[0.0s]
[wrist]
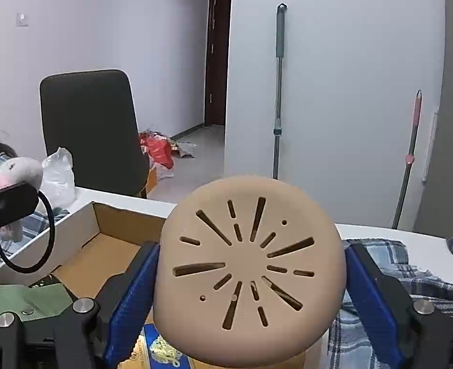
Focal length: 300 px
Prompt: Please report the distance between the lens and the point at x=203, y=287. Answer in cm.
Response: Maybe 10.2 cm.

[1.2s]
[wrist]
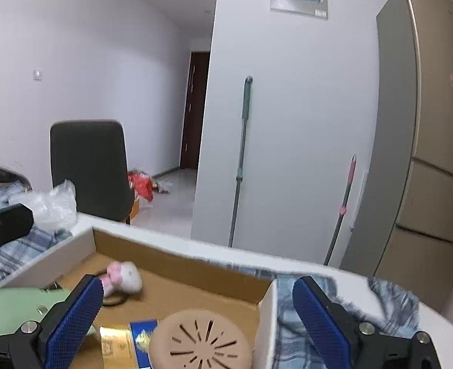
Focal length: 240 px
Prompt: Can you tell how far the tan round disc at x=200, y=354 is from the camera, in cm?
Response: About 14.2 cm from the camera.

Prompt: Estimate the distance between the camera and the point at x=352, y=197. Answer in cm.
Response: I'd say 119.4 cm.

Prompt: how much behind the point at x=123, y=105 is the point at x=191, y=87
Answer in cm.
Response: 153.5 cm.

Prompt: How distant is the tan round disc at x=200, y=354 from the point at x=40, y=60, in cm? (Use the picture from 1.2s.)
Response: Straight line: 203.6 cm.

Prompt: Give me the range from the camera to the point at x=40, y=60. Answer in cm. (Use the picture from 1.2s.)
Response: 120.4 cm, roughly.

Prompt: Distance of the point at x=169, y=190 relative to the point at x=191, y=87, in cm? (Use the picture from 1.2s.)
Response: Estimated: 205.6 cm.

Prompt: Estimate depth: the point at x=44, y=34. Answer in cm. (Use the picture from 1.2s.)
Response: 114.0 cm, roughly.

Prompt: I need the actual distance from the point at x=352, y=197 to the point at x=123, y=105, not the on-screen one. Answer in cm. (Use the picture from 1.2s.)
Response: About 240.4 cm, straight-line.

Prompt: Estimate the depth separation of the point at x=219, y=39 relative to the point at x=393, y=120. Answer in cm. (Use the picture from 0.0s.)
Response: Roughly 267.0 cm.

